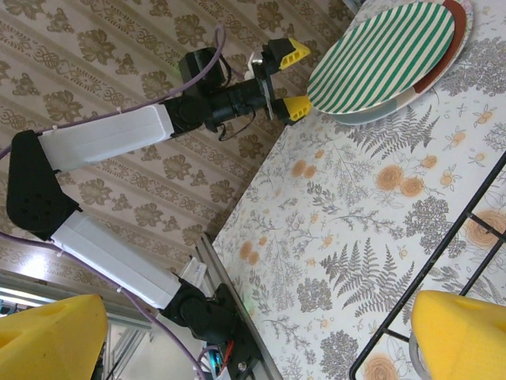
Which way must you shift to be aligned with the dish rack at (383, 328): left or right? right
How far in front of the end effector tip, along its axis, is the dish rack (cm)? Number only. 10.1
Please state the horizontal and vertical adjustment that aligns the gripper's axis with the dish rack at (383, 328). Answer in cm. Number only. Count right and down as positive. (10.0, 12.8)
